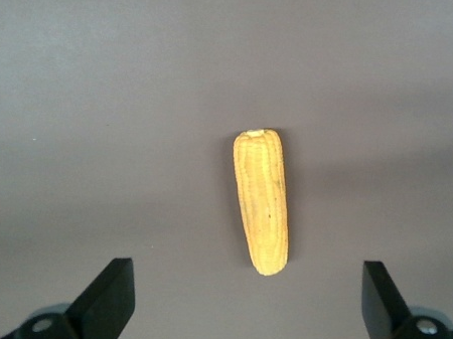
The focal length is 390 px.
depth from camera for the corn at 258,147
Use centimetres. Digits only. 37.8
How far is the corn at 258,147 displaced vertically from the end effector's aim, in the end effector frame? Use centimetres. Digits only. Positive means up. 1.6
